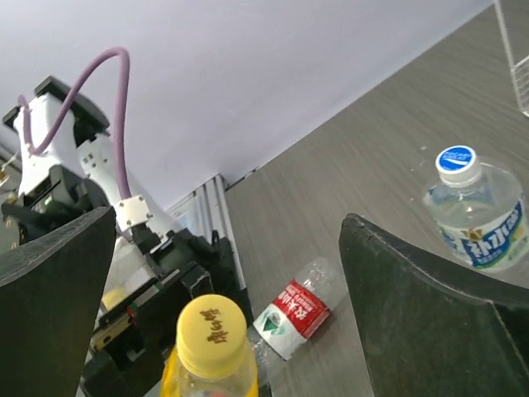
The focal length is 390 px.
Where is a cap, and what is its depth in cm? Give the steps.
Pixel: (460, 167)
Edges: (452, 147), (465, 185)
Apparent size = sqrt((465 - 452)**2 + (185 - 147)**2) = 40 px
True size ~ 3.2 cm
Depth = focal length * true size / apparent size = 390 * 3.2 / 40 = 31.2 cm
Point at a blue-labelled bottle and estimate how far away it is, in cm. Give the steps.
Pixel: (474, 198)
Edges: (447, 244), (524, 202)
Apparent size = sqrt((524 - 447)**2 + (244 - 202)**2) = 88 px
True size ~ 7.3 cm
Depth = focal length * true size / apparent size = 390 * 7.3 / 88 = 32.4 cm
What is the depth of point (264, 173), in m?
0.81
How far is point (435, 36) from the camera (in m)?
0.80
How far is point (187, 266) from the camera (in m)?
0.30
